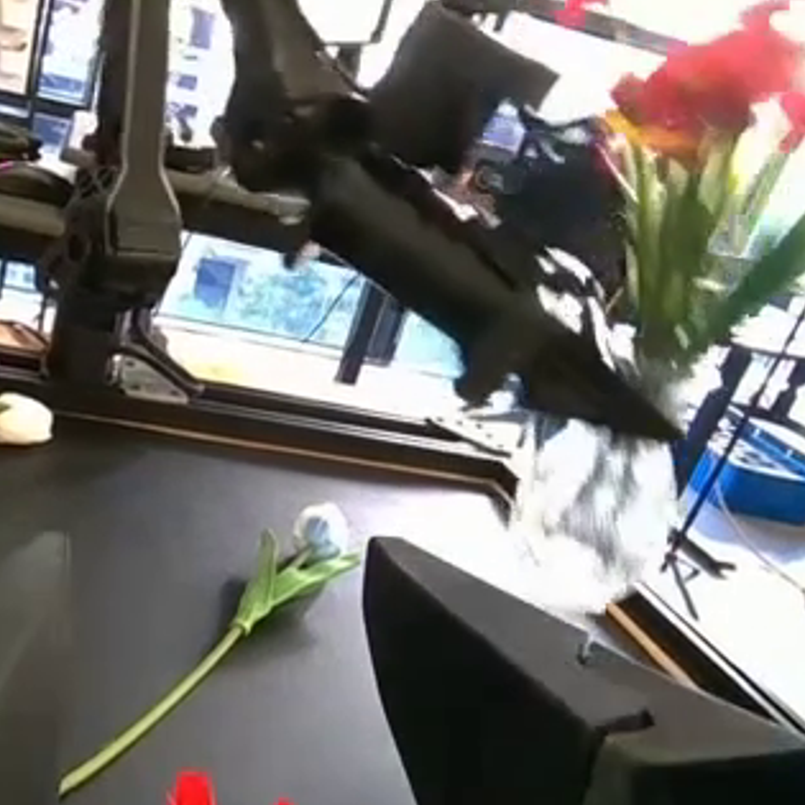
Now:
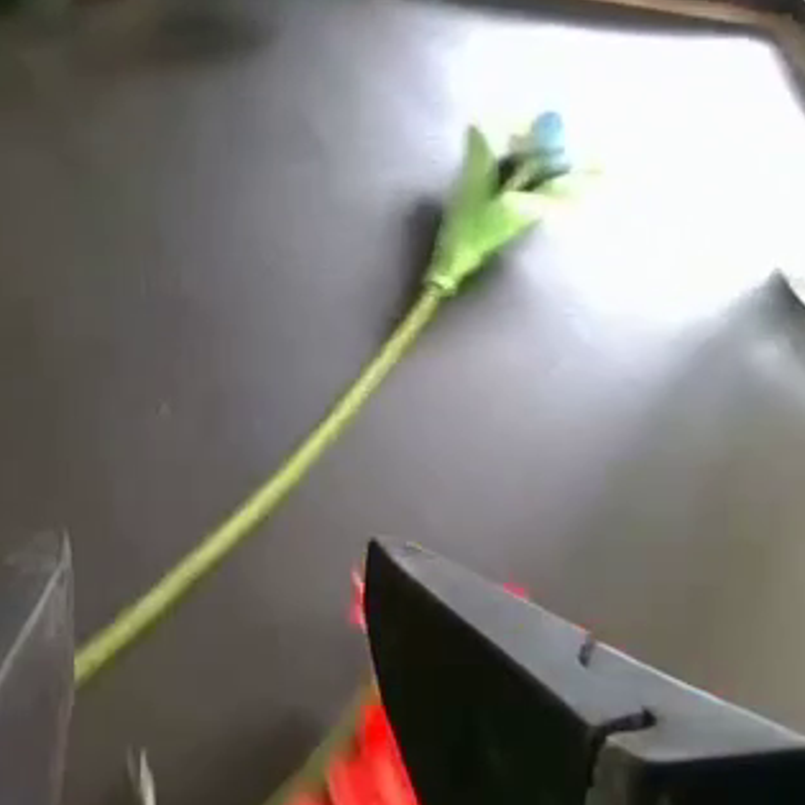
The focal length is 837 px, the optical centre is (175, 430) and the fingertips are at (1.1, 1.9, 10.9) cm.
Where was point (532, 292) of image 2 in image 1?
[308, 635]
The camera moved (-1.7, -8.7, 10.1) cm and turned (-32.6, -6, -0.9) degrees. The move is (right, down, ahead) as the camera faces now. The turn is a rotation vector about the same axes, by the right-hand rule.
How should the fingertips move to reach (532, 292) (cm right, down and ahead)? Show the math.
In image 1: (308, 635)
Lens distortion: small
Corrected for the turn = (308, 635) rotated by (32.6, 6, 0.9) degrees = (407, 146)
Parallax in y = 146 − 292 = -146 px
Pixels from centre = 146 − 430 = -284 px
Depth = (focal length × move down − pixels from centre × move ahead) ÷ parallax = (837 × (-8.7) − (-284) × 10.1) ÷ (-146) = (-7281.9 − (-2868.4)) ÷ (-146) = -4413.5 ÷ (-146) = 30.2 cm
Right of the camera = (x − centre x) × depth ÷ focal length = (532 − 175) × 30.2 ÷ 837 = 12.9 cm
Down from the camera = (y − centre y) × depth ÷ focal length = (292 − 430) × 30.2 ÷ 837 = -5.0 cm
Offset = (right, down, depth) − fingertips = (12.9, -5.0, 30.2) − (1.1, 1.9, 10.9) = (11.8, -6.9, 19.3) cm
Between the fingers? no
